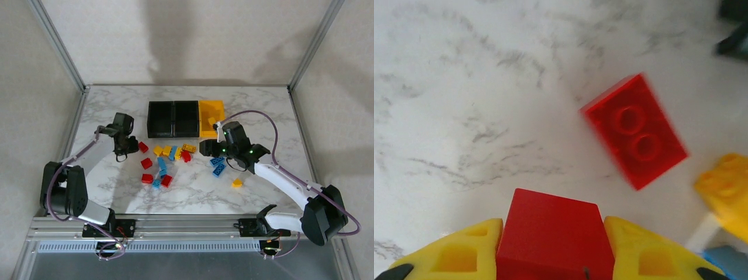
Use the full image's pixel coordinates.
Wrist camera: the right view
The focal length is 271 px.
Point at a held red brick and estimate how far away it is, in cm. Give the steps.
Pixel: (553, 254)
Endpoints: (498, 248), (614, 261)
Size in pixels = √((614 − 498)² + (261 − 248)²) = 117 px
Real size ≈ 2.9 cm
Distance = focal length × real size ÷ size in pixels = 271 × 2.9 ÷ 117 = 6.7 cm
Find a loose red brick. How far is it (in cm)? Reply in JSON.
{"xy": [634, 129], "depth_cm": 12.7}
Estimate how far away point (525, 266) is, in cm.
6.3
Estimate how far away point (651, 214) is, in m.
0.162
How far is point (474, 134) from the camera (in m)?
0.144
